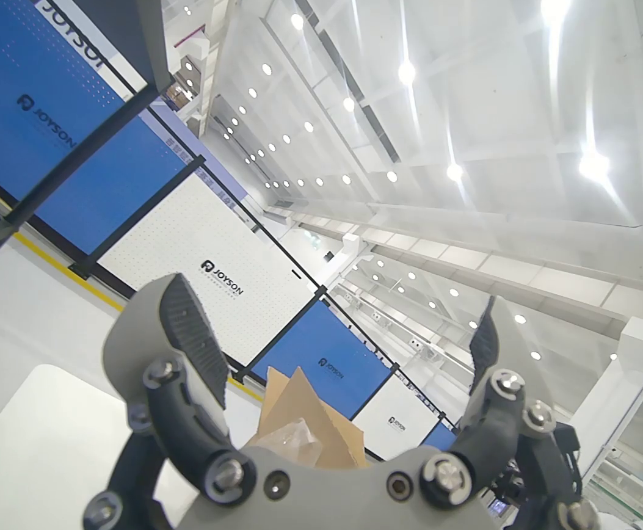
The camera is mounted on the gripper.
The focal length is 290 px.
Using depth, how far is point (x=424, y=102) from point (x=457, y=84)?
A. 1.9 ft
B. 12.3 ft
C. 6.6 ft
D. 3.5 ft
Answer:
D
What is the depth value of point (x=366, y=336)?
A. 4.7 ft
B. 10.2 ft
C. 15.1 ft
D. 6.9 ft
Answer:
B
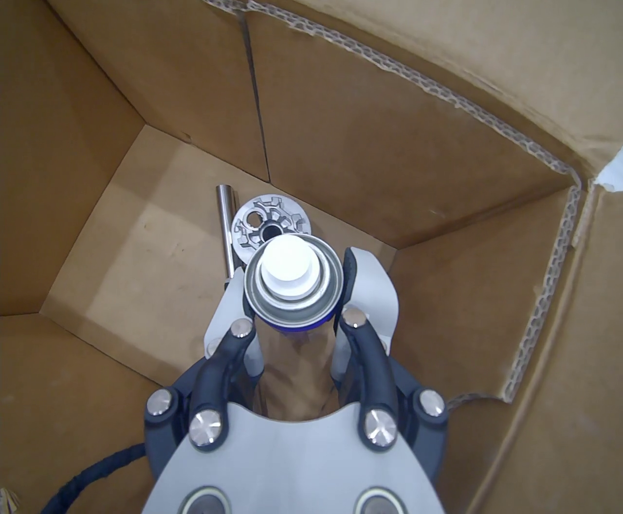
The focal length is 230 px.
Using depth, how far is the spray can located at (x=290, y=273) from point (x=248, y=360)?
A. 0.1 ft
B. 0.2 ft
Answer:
A
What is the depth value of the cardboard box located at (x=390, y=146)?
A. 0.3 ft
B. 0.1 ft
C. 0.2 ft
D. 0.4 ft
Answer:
D
